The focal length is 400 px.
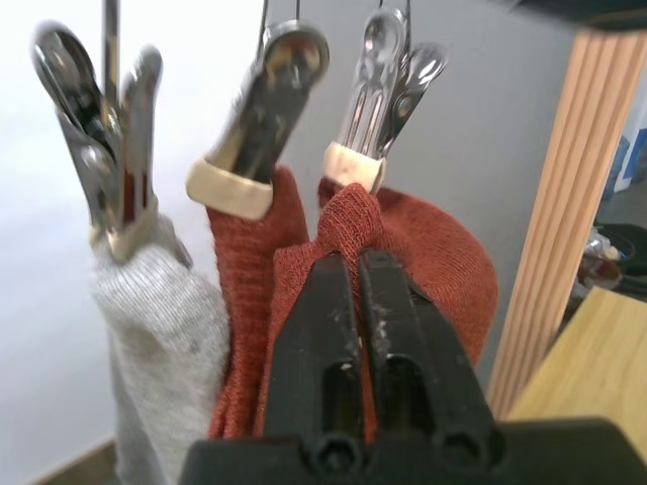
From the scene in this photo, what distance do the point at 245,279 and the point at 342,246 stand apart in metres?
0.03

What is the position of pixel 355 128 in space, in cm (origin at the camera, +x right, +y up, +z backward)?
(0.8, 3.4, -12.5)

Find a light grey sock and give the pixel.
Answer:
(163, 334)

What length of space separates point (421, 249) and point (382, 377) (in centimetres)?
6.1

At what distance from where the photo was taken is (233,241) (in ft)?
0.38

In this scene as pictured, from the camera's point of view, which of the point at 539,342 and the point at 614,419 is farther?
the point at 539,342

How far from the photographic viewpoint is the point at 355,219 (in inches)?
4.26

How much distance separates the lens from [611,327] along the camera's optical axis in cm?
44.8

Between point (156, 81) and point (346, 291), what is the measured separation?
0.266 ft

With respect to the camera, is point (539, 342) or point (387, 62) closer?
point (387, 62)

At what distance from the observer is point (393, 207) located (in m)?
0.13

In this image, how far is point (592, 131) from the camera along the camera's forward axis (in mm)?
350

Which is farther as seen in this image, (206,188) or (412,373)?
(206,188)

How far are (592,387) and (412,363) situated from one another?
0.40m

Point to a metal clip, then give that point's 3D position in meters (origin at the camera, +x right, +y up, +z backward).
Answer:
[379, 91], at (0.016, 0.046, -0.125)

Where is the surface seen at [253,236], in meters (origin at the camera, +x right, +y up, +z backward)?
(-0.022, 0.001, -0.117)

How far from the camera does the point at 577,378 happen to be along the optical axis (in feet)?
1.26

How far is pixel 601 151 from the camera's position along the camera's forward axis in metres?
0.35

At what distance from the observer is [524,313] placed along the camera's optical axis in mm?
478
